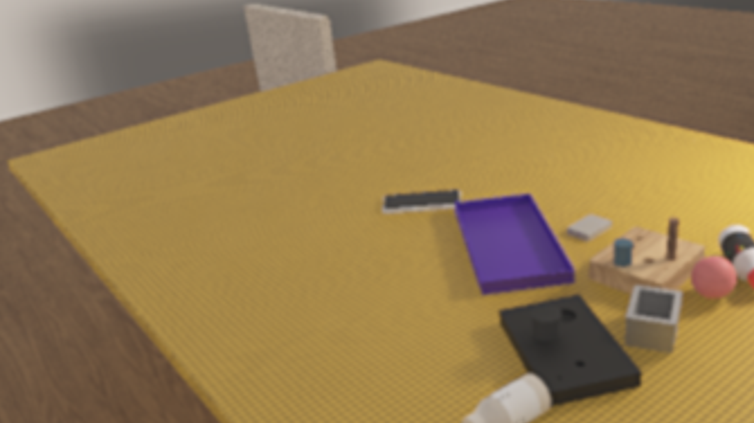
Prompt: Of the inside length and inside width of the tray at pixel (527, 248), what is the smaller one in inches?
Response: 5

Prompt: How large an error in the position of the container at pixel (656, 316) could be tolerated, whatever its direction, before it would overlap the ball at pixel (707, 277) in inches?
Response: 2

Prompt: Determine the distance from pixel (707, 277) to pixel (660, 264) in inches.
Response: 3

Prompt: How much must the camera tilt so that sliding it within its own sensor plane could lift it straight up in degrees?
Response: 25

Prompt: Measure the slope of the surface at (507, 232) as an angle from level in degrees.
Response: 0

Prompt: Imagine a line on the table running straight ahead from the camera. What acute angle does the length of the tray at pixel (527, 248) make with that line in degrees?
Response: 1

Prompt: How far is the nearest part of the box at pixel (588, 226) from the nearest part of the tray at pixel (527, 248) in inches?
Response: 1

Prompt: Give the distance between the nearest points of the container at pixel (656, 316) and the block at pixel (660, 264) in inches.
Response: 1

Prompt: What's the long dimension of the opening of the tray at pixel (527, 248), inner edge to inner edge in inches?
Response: 11

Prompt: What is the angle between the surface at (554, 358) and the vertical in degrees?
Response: 90

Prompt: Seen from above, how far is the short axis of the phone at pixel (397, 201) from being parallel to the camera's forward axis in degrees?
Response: 3

